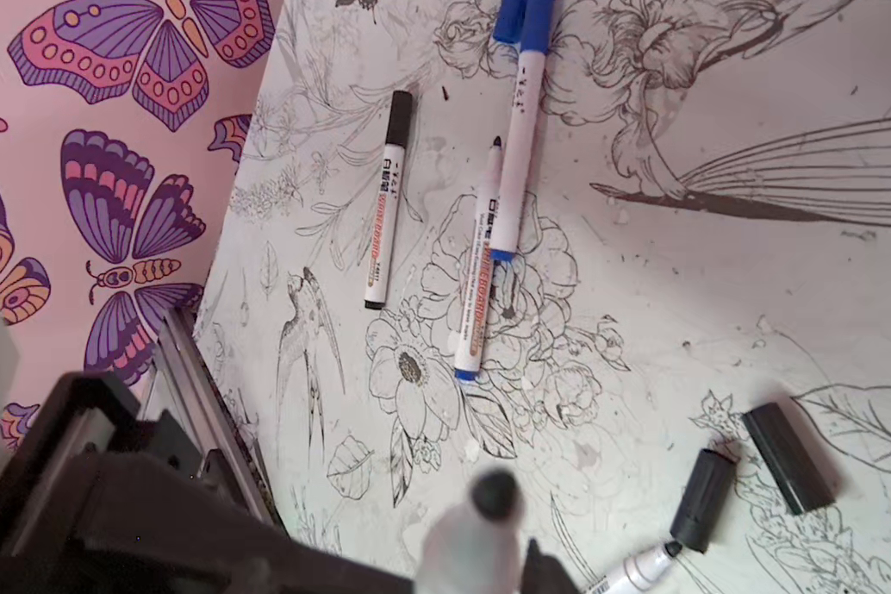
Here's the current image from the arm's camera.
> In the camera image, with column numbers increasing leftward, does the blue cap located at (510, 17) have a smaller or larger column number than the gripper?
smaller
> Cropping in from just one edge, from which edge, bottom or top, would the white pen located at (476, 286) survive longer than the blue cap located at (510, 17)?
top
